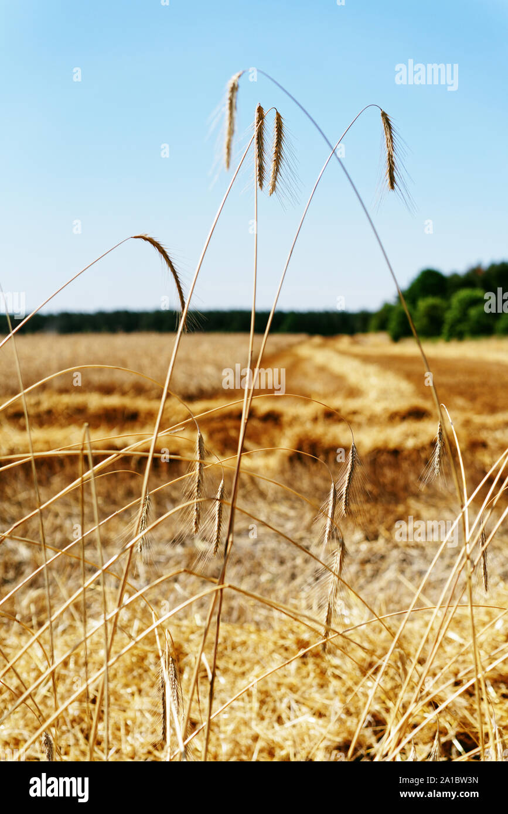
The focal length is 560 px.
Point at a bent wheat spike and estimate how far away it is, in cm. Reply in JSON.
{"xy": [334, 586], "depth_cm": 49.1}
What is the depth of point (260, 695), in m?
0.718
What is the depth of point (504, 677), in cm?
66.4
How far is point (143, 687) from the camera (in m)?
0.737
